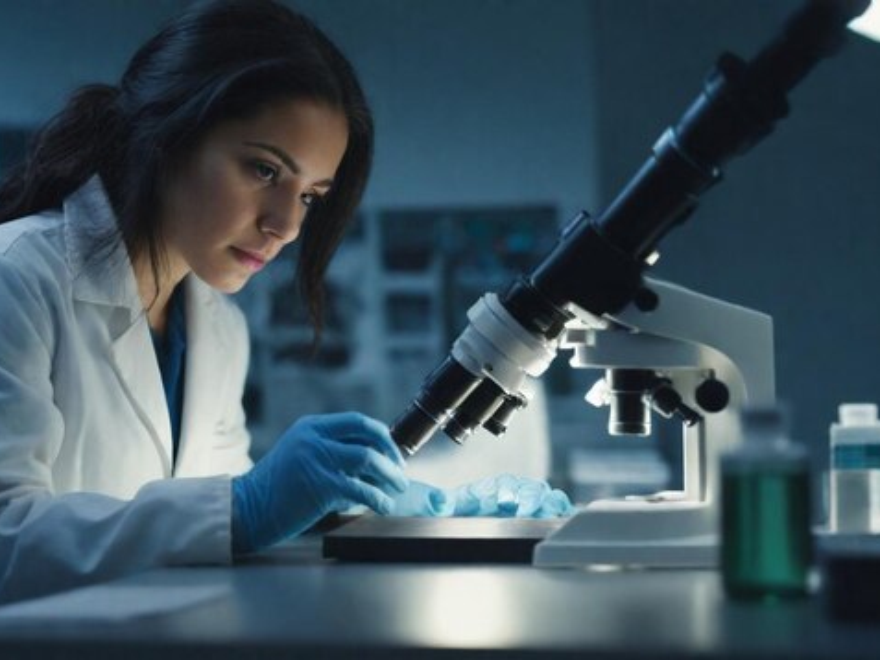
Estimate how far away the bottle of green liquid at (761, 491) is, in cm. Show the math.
Edges: (767, 406), (767, 596)
Actual span ≈ 13.2 cm
Apparent span = 596 − 406 = 190 px
Focal length ≈ 1230 px
Distance = focal length × actual span ÷ apparent span = 1230 × 13.2 ÷ 190 = 85.5 cm
